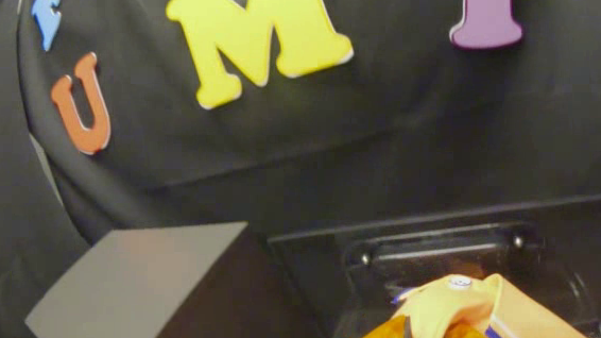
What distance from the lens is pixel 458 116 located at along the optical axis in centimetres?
58.6

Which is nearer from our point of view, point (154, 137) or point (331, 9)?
point (331, 9)

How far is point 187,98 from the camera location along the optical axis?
0.740 meters

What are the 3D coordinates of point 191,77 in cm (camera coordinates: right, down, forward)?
(-25.0, -22.1, 71.1)

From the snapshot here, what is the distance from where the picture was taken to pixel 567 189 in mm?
534

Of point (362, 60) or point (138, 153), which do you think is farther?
point (138, 153)

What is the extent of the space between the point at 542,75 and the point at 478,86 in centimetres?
12.2

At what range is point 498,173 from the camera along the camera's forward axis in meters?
0.589

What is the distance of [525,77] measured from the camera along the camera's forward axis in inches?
19.94

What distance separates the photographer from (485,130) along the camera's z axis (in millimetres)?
569

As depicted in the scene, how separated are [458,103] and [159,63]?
25.35 inches

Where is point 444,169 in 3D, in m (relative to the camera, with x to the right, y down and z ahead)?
(0.277, 0.000, 0.634)

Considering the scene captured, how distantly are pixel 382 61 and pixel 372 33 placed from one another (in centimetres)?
6.1

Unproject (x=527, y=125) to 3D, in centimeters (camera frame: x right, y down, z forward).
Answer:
(40.1, -9.9, 52.9)

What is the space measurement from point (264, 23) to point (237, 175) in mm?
381

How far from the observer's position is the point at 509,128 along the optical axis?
1.796 feet

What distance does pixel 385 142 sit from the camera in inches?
25.90

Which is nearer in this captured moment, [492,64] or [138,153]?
[492,64]

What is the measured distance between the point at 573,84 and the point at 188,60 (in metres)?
0.760

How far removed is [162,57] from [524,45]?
2.389 ft

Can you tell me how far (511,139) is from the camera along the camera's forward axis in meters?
0.552
